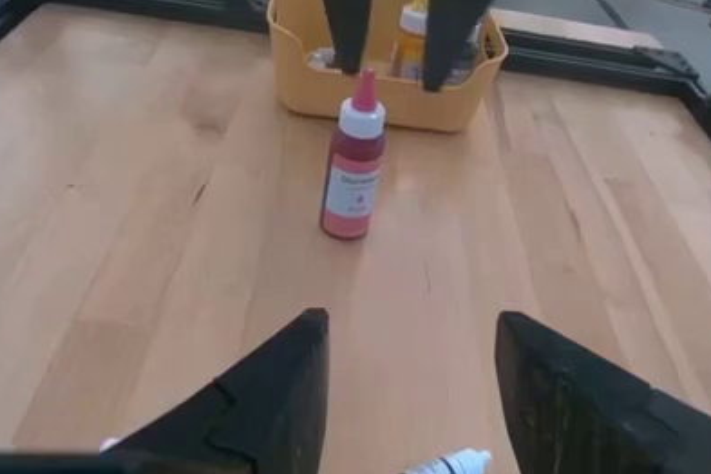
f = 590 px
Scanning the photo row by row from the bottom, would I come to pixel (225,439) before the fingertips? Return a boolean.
True.
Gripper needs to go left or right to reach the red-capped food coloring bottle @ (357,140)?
left
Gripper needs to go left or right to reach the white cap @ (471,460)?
right
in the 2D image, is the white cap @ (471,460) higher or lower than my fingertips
The white cap @ (471,460) is lower in the 2D image.
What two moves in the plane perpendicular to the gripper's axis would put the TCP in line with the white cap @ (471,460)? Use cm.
It's 4 cm to the right and 14 cm down.
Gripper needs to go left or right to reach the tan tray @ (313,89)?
left
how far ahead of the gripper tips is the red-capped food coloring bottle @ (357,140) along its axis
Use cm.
That'd be 27 cm.
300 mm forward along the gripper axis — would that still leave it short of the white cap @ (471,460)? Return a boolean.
False
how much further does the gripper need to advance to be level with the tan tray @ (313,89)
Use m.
Close to 0.41 m.
